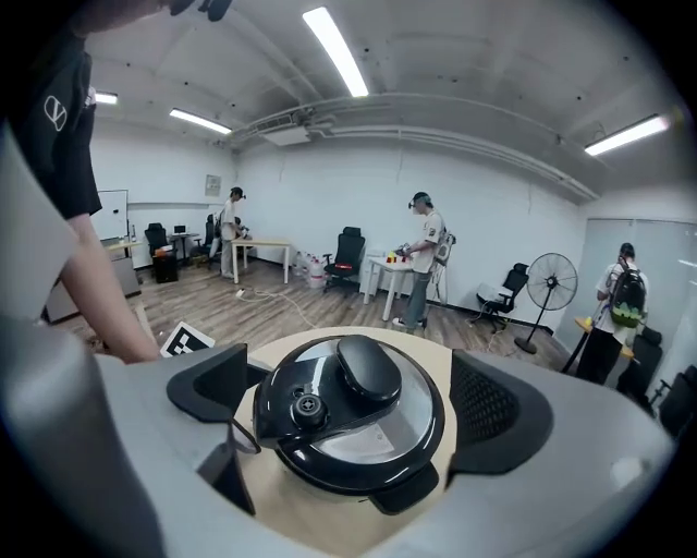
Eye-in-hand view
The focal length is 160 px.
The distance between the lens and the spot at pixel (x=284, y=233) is 12 ft.
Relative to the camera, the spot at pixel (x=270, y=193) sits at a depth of 12 ft.
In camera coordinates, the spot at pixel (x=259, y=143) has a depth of 12 ft.
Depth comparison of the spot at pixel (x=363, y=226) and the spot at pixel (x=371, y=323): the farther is the spot at pixel (x=363, y=226).
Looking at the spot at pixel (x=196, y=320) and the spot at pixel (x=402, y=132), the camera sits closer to the spot at pixel (x=196, y=320).
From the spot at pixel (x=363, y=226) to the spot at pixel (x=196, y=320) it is 10 ft.
